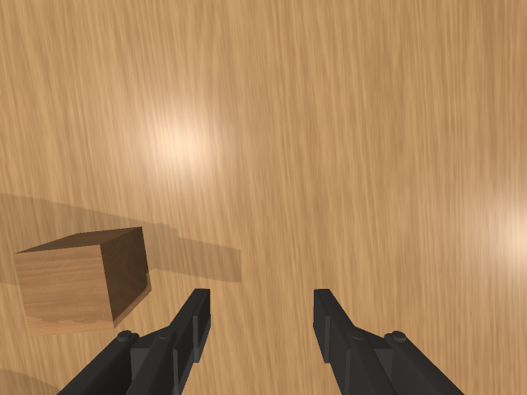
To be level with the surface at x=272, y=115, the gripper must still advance 1.5 inches.
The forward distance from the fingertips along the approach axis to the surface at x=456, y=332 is 1.4 inches.
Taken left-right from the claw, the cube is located 3.6 inches to the left.
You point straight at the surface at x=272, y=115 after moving 0.3 inches to the right and 4.3 inches up.
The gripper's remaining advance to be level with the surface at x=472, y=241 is 1.4 inches.
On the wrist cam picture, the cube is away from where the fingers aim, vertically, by 0.7 inches up.
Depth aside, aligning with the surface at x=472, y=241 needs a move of 5.4 inches to the right and 1.1 inches up.
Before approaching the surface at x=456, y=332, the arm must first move 5.2 inches to the right and 1.4 inches down.
